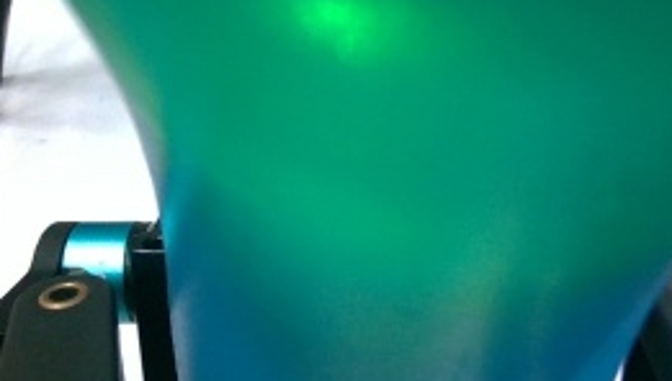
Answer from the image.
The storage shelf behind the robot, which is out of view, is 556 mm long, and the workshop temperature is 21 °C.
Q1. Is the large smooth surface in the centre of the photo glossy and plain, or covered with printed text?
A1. Plain, without printed text

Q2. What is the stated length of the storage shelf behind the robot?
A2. 556 mm

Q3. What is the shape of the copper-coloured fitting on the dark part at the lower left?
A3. A round ring

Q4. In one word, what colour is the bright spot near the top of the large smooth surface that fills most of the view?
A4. Green

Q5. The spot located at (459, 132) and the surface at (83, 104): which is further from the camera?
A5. The surface at (83, 104)

